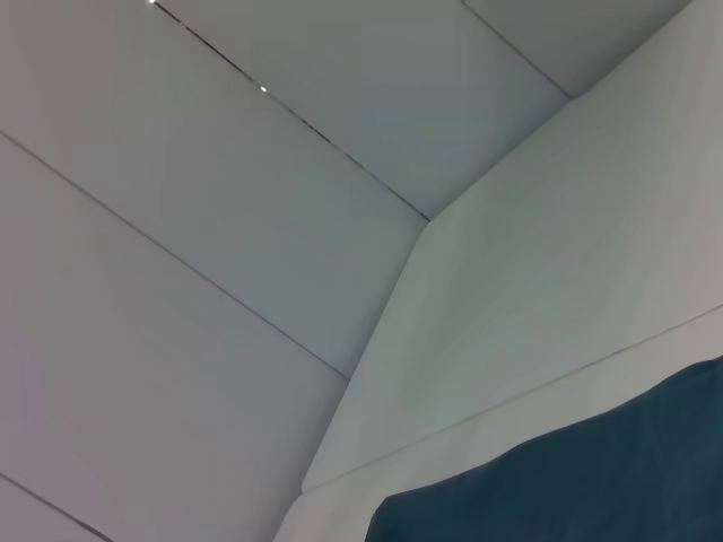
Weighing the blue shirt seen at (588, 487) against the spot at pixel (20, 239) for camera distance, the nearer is the blue shirt seen at (588, 487).
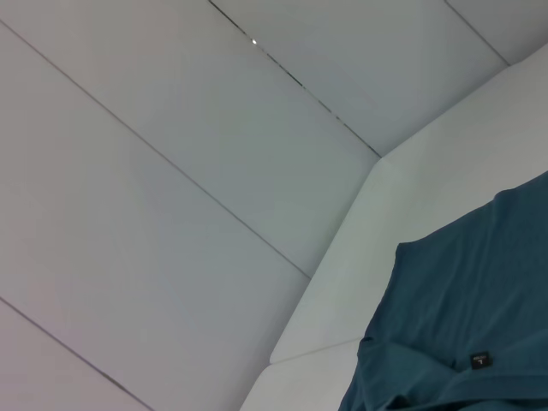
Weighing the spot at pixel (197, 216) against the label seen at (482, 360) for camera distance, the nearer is the label seen at (482, 360).
